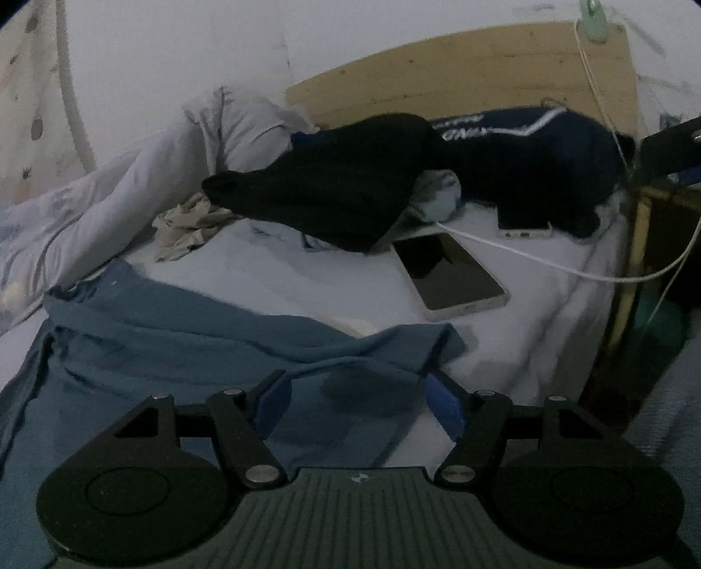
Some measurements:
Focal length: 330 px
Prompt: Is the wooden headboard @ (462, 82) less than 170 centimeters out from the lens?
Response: Yes.

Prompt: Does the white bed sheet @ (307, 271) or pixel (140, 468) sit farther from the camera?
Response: The white bed sheet @ (307, 271).

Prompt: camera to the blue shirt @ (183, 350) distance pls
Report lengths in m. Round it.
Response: 0.25 meters.

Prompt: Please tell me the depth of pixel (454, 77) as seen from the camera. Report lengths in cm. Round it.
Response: 78 centimeters.

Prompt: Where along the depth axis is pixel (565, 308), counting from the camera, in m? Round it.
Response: 0.25 meters.

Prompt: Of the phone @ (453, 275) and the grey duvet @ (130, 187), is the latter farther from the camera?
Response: Yes.

